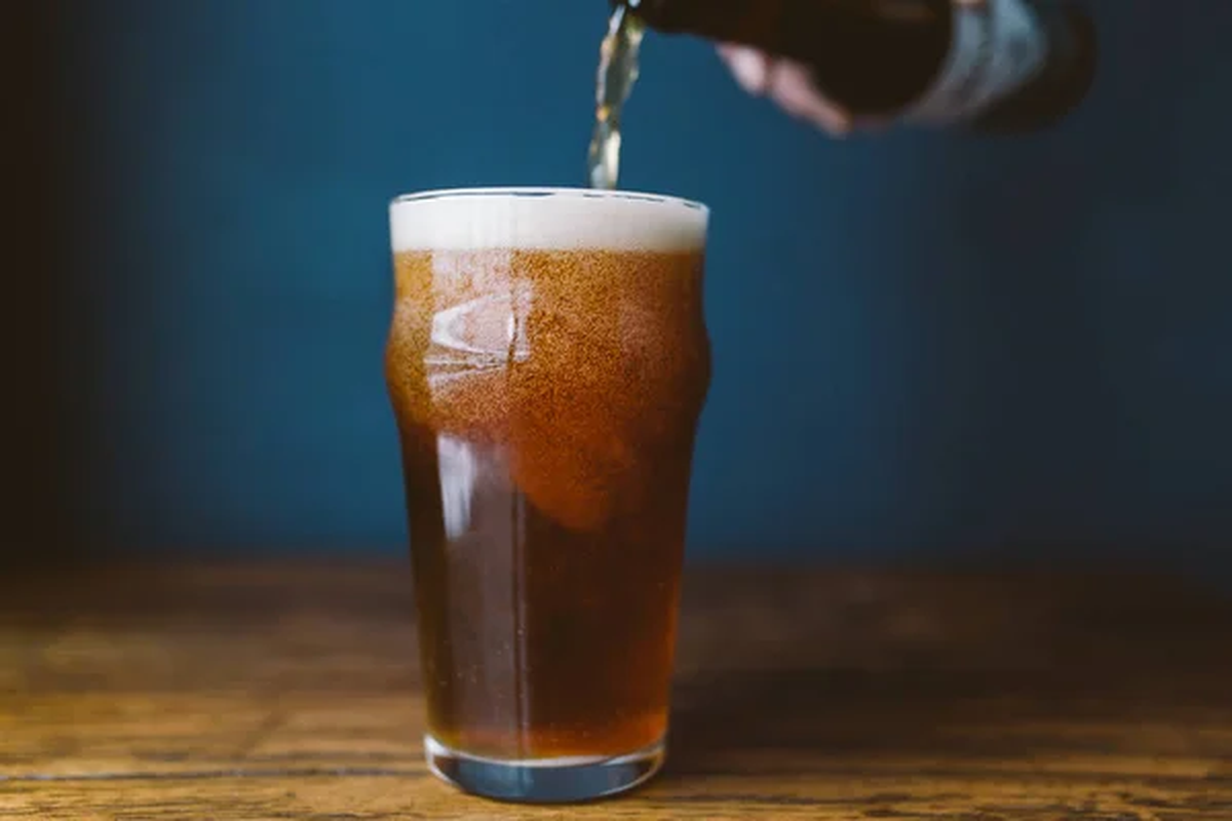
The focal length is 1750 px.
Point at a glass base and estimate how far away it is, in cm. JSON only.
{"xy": [543, 774], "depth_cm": 44.2}
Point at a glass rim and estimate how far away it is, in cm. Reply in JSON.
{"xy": [547, 191], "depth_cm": 43.9}
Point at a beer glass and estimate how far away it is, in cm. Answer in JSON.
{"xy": [547, 477], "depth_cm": 44.0}
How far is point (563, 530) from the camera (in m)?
0.44
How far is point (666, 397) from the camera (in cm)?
45.2
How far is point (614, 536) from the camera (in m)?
0.45
